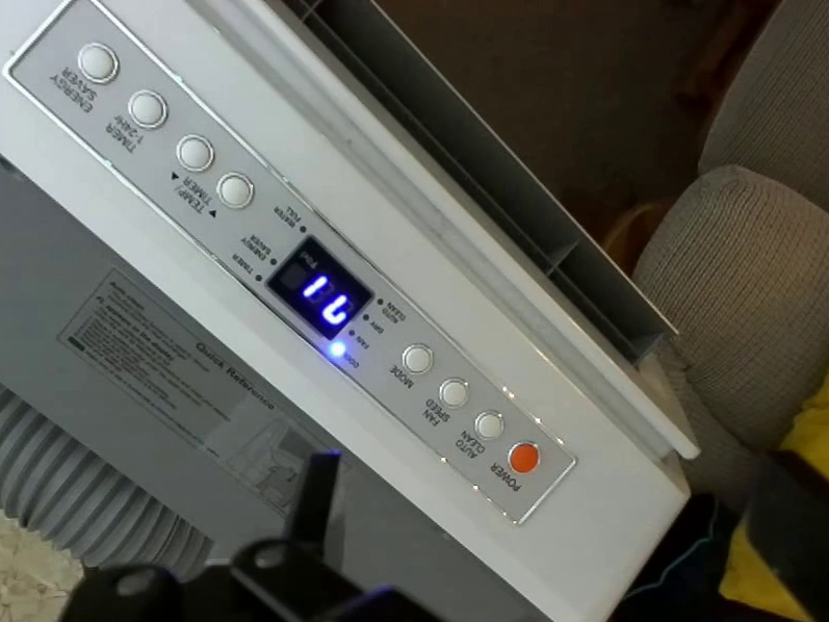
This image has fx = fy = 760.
the dark square display @ (313, 284) breadth: 40 millimetres
the dark square display @ (313, 284) depth value: 353 millimetres
